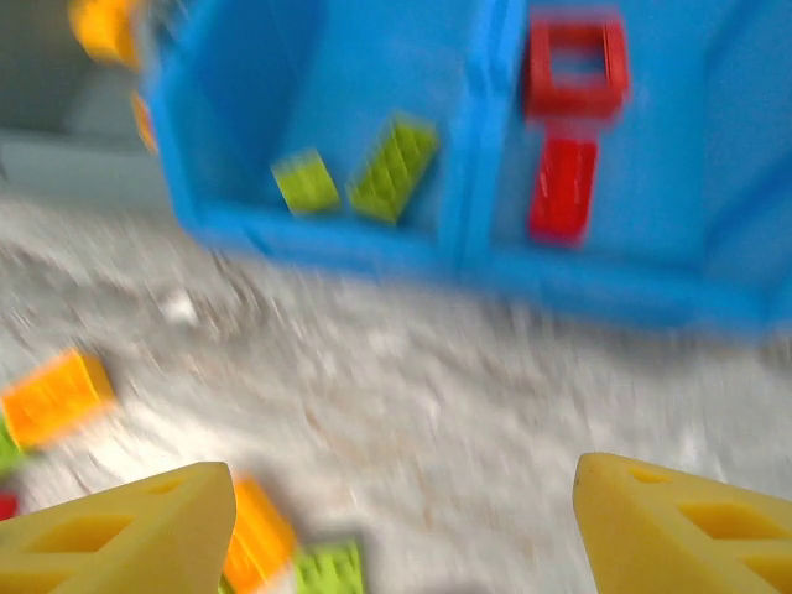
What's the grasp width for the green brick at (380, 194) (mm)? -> I'd estimate 32 mm.
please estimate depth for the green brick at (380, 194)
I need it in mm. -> That's 292 mm.
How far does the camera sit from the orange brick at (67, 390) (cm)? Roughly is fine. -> That's 27 cm.
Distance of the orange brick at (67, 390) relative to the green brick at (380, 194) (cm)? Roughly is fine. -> Straight line: 21 cm.
